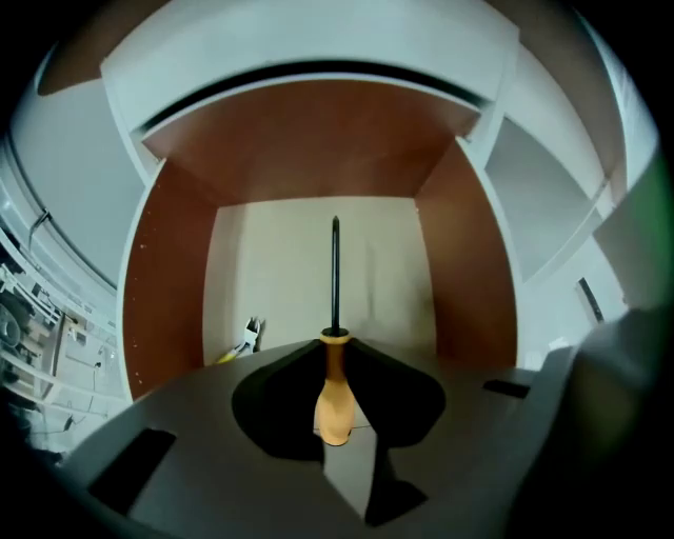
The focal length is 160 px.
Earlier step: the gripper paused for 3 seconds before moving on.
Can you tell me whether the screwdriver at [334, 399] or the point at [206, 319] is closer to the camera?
screwdriver at [334, 399]
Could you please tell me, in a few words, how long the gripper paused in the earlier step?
3 seconds
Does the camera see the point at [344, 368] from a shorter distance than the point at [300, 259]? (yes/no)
Yes.
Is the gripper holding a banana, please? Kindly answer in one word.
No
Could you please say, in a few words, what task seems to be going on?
Moving a screwdriver at a drawer
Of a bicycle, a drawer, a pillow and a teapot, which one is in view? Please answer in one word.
Drawer
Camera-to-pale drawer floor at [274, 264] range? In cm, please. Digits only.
17.0
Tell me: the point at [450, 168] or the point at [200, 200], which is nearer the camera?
point at [450, 168]
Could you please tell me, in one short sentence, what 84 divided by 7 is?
84 divided by 7 is 12.
